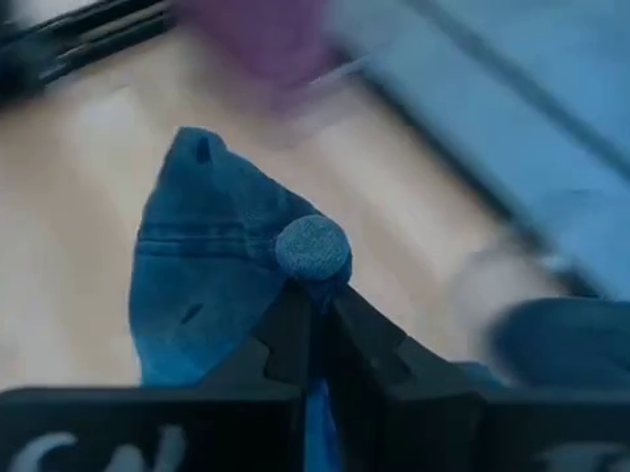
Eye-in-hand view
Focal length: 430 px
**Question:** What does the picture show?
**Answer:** A dark gripper is at a piece of blue cloth with a rounded lump, above a blurry light tan surface with purple, black and blue things around it.

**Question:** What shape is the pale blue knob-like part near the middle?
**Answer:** It is round.

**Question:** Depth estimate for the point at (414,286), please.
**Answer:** 0.444 m.

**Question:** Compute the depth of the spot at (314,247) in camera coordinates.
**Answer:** 0.103 m.

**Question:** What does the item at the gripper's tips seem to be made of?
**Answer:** Blue fabric

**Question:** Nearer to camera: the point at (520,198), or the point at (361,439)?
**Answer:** The point at (361,439).

